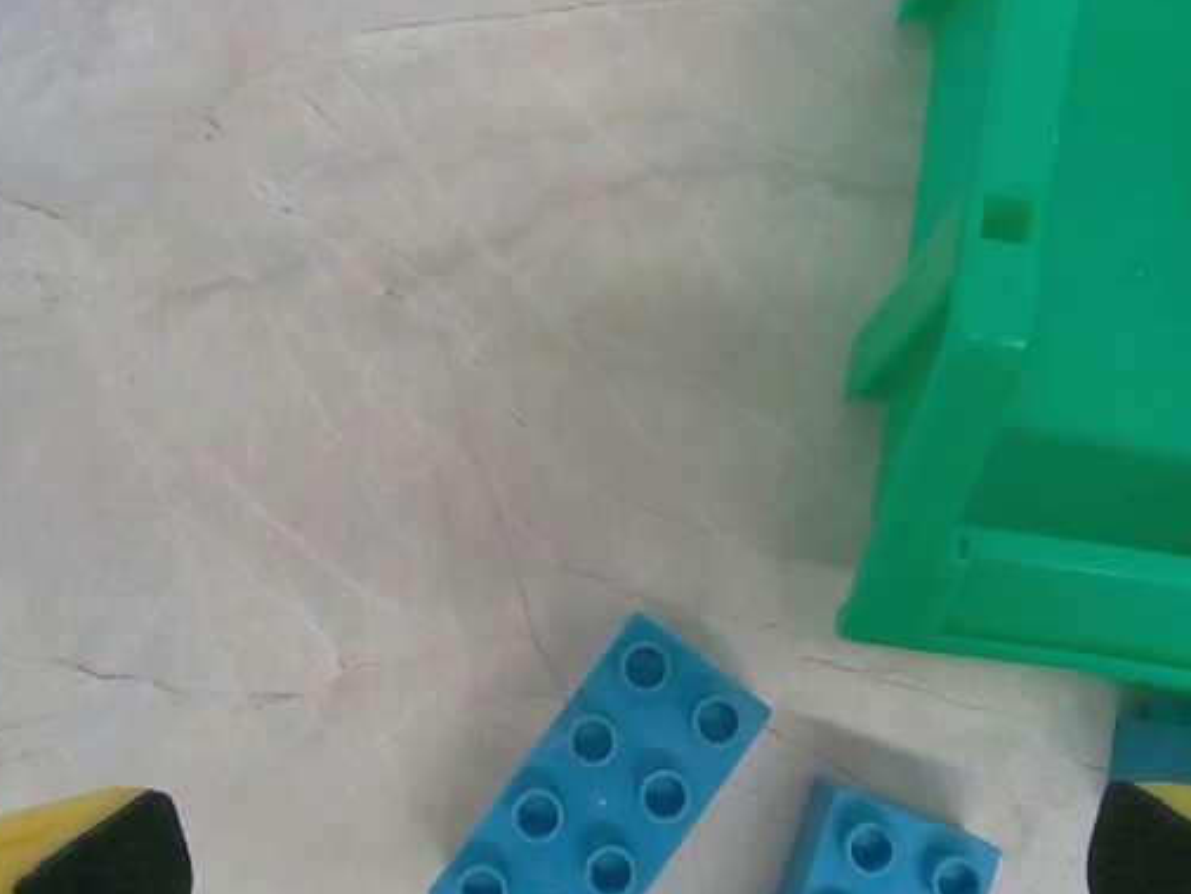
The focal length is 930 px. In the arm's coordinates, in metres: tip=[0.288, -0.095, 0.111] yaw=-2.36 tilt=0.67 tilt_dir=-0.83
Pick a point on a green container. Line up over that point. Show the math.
Green container: pixel (1128, 355)
Going straight down, the gripper lands at: (619, 770)
Error right in the image ≈ 0.109 m
Error up in the image ≈ 0.085 m
Image right, in the arm's axes = (cos(yaw), sin(yaw)) = (cos(-2.36), sin(-2.36)) = (-0.710, -0.704)
Image up, in the arm's axes = (-sin(yaw), cos(yaw)) = (0.704, -0.710)
Move = error right × image right + error up × image up = 0.109 × (-0.710, -0.704) + 0.085 × (0.704, -0.710) = (-0.018, -0.137) m
Goal = tip + move = (0.288, -0.095) + (-0.018, -0.137) = (0.270, -0.232) m
Distance to move = √((-0.018)² + (-0.137)²) = 0.138 m
Already lined up (within 0.02 m)? 0.138 ≥ 0.02, so no
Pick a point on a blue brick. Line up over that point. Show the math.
Blue brick: pixel (593, 814)
Going straight down, the gripper lands at: (619, 770)
Error right in the image ≈ -0.005 m
Error up in the image ≈ -0.008 m
Image right, in the arm's axes = (cos(yaw), sin(yaw)) = (cos(-2.36), sin(-2.36)) = (-0.710, -0.704)
Image up, in the arm's axes = (-sin(yaw), cos(yaw)) = (0.704, -0.710)
Move = error right × image right + error up × image up = -0.005 × (-0.710, -0.704) + (-0.008) × (0.704, -0.710) = (-0.002, 0.009) m
Goal = tip + move = (0.288, -0.095) + (-0.002, 0.009) = (0.286, -0.086) m
Distance to move = √((-0.002)² + 0.009²) = 0.009 m
Already lined up (within 0.02 m)? 0.009 < 0.02, so yes
